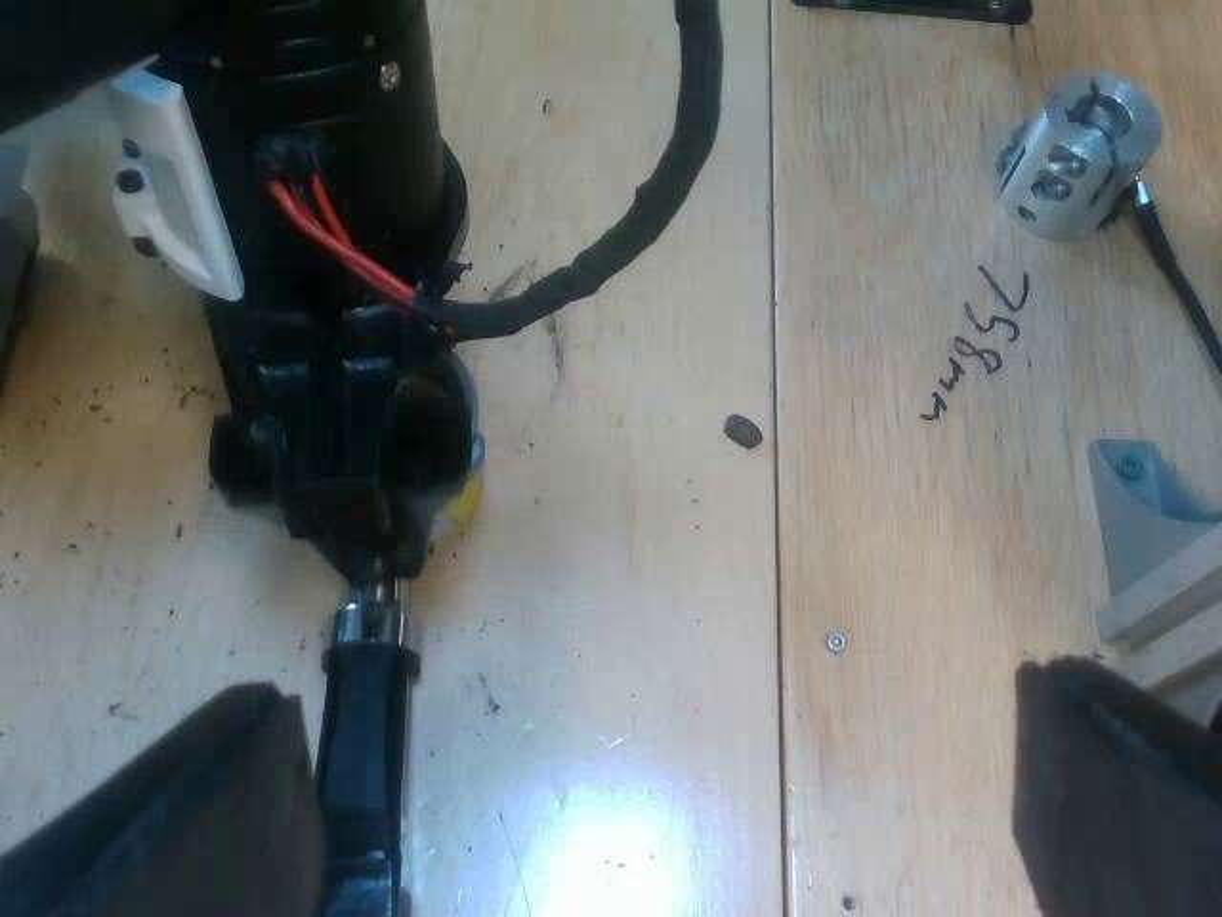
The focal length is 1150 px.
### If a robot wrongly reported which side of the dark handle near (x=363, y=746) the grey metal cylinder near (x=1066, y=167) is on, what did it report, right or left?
Left.

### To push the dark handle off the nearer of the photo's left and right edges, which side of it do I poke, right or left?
Right.

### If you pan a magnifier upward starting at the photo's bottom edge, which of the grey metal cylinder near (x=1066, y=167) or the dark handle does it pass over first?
The dark handle.

